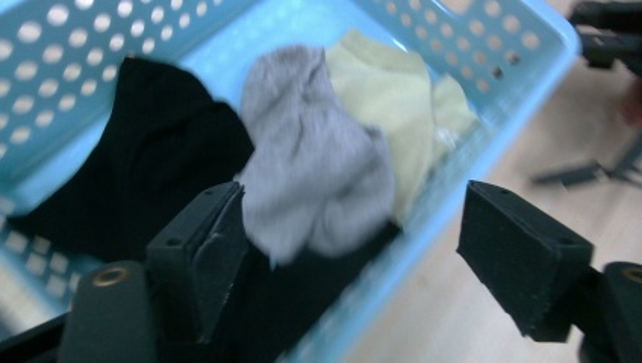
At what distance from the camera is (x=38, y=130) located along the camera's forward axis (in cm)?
19.2

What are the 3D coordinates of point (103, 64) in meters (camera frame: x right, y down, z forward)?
(-0.131, -0.071, 0.196)

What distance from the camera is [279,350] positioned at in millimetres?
179

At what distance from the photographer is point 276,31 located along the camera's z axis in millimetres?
251

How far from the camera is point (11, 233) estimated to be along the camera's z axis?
0.518 feet

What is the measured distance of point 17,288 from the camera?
187 millimetres

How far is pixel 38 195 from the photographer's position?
0.653 feet

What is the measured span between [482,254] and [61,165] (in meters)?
0.240

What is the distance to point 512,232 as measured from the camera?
7.6 centimetres

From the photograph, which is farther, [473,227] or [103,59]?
[103,59]

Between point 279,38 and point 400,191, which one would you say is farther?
point 279,38

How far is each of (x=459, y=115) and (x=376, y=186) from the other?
9.2 centimetres

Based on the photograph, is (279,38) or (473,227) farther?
(279,38)

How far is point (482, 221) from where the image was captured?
88 millimetres

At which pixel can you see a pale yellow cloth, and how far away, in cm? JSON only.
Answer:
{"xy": [389, 94], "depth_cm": 23.2}

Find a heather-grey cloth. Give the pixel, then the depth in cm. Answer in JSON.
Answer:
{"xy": [314, 177], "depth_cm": 18.6}

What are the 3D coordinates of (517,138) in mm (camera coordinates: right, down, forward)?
(154, -34, 256)

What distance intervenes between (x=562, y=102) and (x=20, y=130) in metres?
0.383

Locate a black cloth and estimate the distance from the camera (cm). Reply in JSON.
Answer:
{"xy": [162, 161], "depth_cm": 19.8}

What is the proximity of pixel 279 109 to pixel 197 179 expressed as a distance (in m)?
0.069
